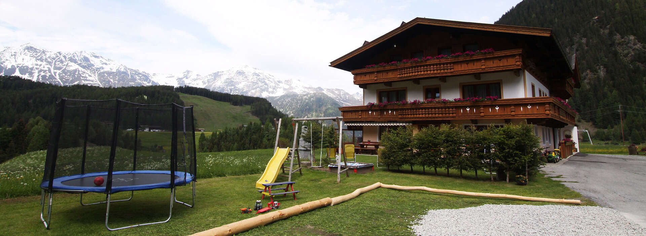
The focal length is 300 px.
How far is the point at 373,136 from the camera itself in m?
26.2

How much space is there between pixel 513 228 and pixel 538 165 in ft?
22.7

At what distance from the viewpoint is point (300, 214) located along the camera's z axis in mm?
6492

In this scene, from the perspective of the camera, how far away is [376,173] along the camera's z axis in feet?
45.2

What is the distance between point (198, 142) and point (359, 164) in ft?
230

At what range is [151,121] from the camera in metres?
7.86

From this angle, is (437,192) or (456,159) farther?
(456,159)

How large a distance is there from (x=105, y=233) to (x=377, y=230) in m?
4.74

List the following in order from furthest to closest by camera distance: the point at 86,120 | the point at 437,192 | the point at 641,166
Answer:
the point at 641,166, the point at 437,192, the point at 86,120

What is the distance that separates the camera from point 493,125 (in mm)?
11641

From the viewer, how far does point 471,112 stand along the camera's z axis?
19.9m

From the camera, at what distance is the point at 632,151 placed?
29.4 metres

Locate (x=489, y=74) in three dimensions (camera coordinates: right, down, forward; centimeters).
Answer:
(1146, -300, 2097)

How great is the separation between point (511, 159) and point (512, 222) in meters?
6.01

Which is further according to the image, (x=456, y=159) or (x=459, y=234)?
(x=456, y=159)

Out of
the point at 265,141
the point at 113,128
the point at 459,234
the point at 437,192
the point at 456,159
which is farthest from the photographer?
the point at 265,141

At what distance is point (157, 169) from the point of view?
28.7 feet

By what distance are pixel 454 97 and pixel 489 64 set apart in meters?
3.56

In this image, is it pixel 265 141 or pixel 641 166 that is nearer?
pixel 641 166

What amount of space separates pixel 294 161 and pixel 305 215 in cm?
1094

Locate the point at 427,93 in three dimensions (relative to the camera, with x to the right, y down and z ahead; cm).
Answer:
(811, -187, 2370)

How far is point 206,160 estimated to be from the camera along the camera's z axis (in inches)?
690

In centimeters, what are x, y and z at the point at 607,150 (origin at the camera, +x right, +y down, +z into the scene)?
(3401, 388, 3634)
